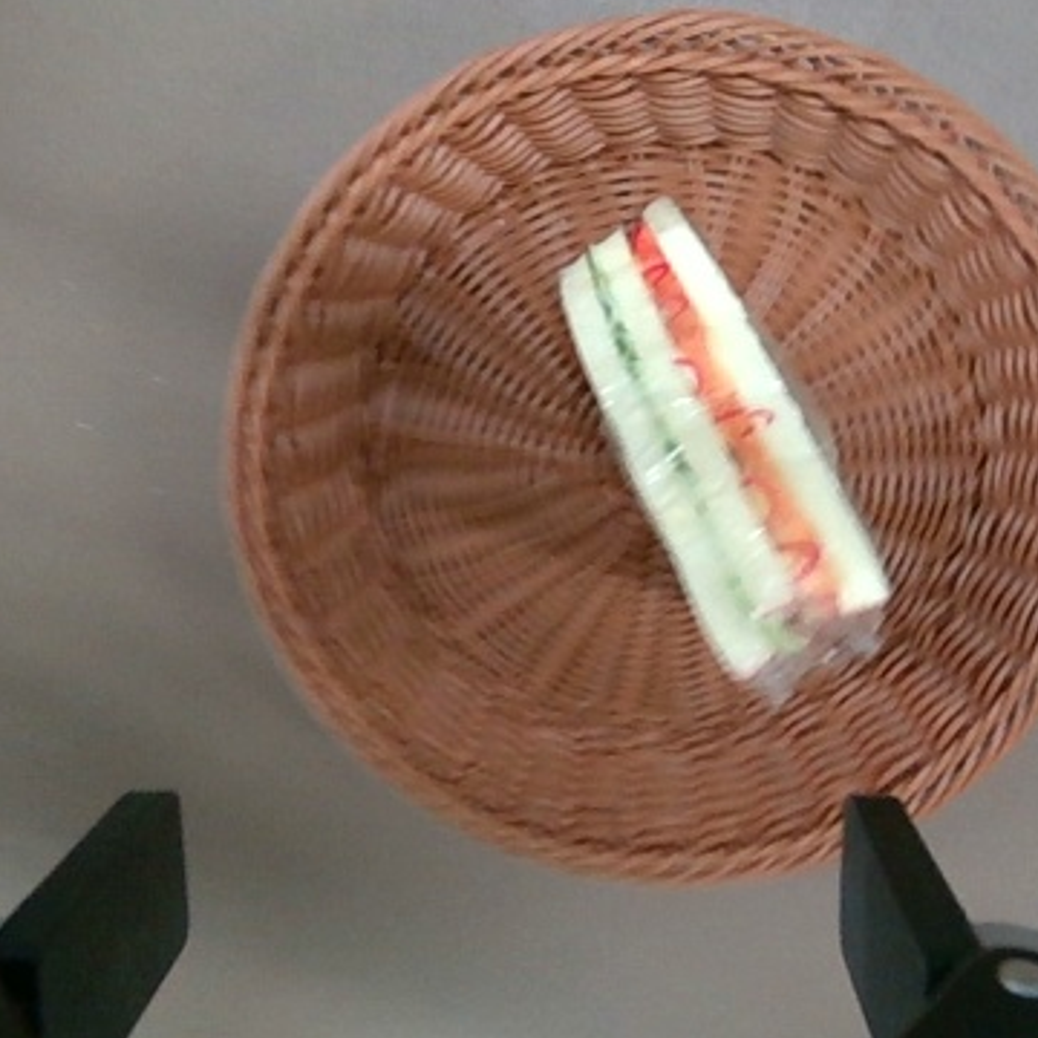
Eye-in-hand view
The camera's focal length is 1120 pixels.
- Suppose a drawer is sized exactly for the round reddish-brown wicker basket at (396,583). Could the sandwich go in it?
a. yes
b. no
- a.
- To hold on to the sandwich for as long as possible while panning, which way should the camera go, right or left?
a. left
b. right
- b.
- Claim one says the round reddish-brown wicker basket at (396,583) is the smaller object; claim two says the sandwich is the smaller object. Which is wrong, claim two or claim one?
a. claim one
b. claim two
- a.
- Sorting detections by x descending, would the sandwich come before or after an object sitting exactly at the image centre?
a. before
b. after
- a.
